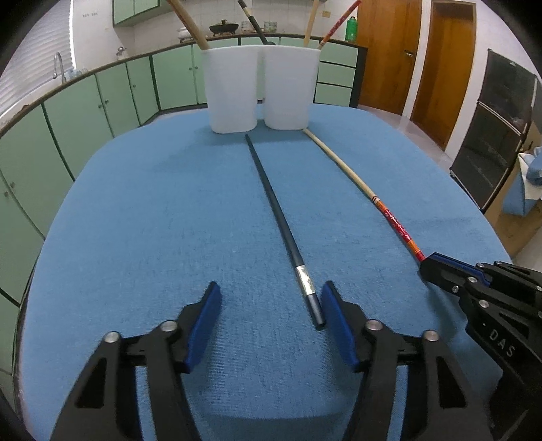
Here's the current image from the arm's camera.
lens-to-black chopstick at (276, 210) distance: 0.165 m.
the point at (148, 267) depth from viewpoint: 0.132 m.
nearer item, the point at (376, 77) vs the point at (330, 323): The point at (330, 323).
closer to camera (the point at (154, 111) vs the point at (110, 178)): The point at (110, 178).
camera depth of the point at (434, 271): 0.118 m.
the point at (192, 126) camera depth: 0.283 m.
